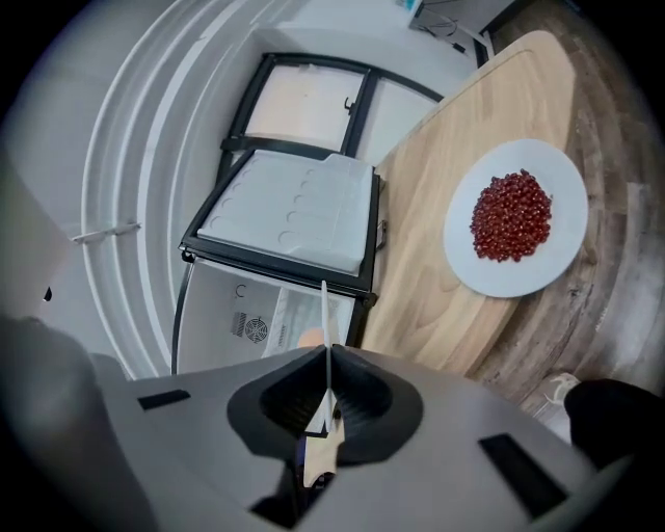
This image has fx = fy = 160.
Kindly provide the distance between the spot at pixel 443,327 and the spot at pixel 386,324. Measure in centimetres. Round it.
about 14 cm
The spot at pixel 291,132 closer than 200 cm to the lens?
yes
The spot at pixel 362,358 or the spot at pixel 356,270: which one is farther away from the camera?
the spot at pixel 356,270
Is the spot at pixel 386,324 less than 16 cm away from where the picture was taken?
no
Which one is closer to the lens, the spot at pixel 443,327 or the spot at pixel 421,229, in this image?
the spot at pixel 443,327
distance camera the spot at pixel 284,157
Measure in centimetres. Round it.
about 42 cm
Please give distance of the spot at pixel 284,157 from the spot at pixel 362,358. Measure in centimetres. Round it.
about 55 cm
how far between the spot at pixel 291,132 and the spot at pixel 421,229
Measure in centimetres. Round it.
about 115 cm
